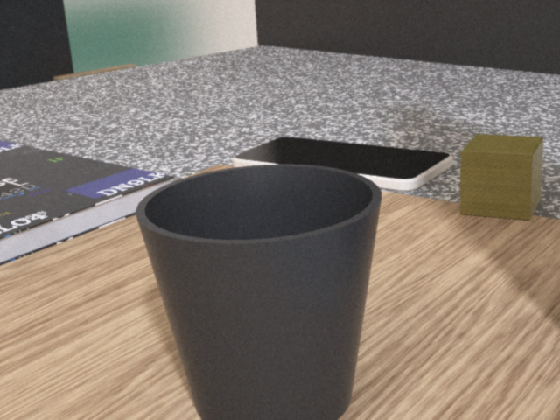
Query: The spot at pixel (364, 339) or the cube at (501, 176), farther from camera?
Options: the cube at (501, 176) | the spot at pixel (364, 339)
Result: the cube at (501, 176)
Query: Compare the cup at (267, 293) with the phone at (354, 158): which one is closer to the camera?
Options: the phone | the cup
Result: the cup
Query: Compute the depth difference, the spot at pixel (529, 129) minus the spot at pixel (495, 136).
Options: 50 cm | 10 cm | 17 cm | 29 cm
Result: 17 cm
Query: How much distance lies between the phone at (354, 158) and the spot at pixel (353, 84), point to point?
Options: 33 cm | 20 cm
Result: 33 cm
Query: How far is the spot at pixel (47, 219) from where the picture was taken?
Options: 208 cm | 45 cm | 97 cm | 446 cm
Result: 45 cm
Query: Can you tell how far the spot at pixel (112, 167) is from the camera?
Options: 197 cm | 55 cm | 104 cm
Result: 55 cm
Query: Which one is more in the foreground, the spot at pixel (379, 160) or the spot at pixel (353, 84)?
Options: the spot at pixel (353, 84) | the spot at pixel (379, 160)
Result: the spot at pixel (379, 160)
